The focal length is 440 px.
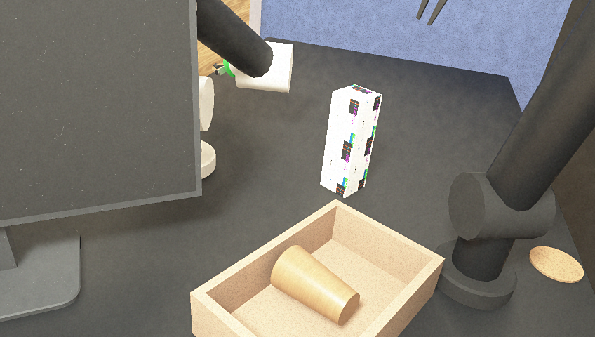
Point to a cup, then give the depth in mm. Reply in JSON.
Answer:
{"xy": [314, 285], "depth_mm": 587}

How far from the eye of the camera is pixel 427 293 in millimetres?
641

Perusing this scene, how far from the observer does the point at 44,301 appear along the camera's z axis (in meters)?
0.588

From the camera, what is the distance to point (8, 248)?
0.615 m

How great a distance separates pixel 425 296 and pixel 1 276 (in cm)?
60.6

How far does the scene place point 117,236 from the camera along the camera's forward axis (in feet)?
2.376

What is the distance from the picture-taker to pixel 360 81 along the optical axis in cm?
149.7

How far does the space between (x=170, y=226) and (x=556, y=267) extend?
2.186ft

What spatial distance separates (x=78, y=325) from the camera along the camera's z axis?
0.572 metres

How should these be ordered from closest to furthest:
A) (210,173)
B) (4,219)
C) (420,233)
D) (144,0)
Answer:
(144,0) → (4,219) → (420,233) → (210,173)

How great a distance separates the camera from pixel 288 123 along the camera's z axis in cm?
116.1

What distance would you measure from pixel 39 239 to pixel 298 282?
420 mm

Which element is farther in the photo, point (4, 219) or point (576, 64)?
point (4, 219)

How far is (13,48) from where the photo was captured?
1.599 ft

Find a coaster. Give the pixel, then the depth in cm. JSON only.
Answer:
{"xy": [556, 264], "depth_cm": 75.5}

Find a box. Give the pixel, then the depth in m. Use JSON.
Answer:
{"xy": [349, 139], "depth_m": 0.819}

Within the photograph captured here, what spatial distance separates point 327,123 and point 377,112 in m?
0.360

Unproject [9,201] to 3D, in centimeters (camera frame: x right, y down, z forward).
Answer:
(-37.6, 4.3, 57.1)

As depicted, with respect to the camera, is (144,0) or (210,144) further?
(210,144)

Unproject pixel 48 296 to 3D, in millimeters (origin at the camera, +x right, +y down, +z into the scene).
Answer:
(-340, 174, 595)
